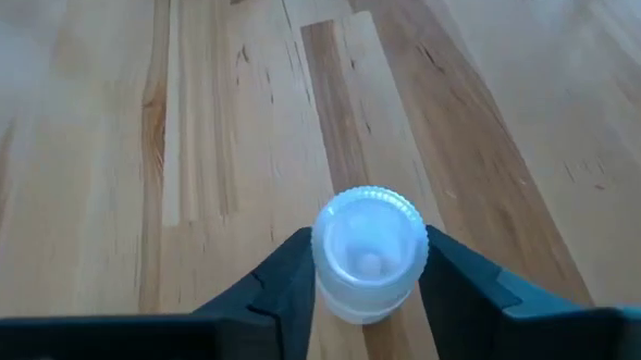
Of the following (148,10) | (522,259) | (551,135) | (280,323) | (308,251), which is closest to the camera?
(280,323)

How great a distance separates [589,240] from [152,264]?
19.2cm

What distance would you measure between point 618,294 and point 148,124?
0.241 m

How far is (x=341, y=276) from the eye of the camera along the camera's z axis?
0.294 feet

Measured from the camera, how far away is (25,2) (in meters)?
0.290

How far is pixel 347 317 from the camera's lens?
139 millimetres

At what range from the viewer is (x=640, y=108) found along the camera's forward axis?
0.157 meters

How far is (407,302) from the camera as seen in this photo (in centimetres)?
14.1

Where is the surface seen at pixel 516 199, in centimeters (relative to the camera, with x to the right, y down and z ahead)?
(8.6, 0.9, 15.0)

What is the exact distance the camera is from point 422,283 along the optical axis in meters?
0.094

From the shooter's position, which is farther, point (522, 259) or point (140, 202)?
point (140, 202)

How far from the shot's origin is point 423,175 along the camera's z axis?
163 millimetres

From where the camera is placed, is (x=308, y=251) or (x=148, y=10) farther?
(x=148, y=10)

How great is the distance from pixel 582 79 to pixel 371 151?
11.1 cm

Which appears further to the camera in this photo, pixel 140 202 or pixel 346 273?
pixel 140 202

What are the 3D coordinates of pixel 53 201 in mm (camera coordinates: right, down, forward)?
(-146, 12, 197)

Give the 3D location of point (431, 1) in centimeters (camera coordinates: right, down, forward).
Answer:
(6.7, -10.8, 21.0)

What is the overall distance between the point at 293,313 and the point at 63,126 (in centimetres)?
22.2

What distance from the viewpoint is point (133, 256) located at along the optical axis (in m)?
0.173

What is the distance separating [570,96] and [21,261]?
28.8 centimetres

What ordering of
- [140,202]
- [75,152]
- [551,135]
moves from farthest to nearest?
[75,152] → [140,202] → [551,135]

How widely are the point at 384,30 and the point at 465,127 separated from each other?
3.14 inches

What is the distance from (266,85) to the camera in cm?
20.5
